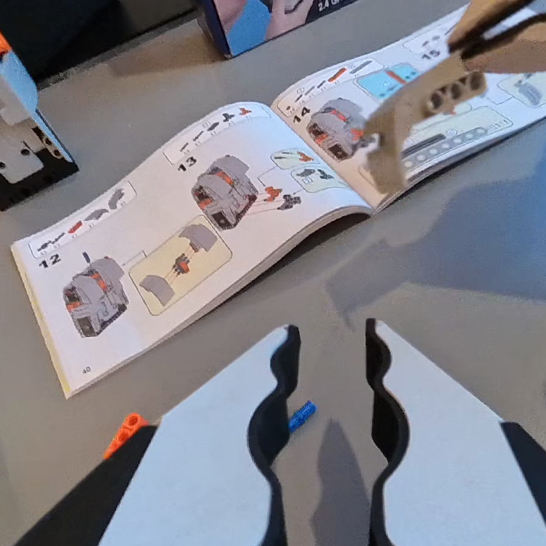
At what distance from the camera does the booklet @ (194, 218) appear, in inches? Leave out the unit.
11.4
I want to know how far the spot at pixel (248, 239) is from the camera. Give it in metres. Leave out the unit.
0.265
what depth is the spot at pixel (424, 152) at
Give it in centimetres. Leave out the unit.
27.7
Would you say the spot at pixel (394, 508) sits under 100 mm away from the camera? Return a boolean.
True
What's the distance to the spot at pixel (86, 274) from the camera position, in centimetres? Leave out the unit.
29.7
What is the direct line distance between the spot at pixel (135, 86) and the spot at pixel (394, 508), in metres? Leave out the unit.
0.402
